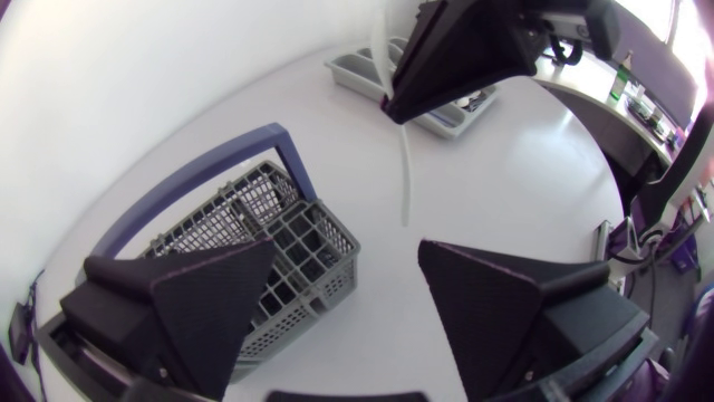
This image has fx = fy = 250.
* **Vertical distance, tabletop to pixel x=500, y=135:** 0.000m
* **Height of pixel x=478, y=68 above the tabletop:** 0.262m
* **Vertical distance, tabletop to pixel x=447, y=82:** 0.253m
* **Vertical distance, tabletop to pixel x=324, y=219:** 0.121m
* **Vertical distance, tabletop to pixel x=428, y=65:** 0.261m
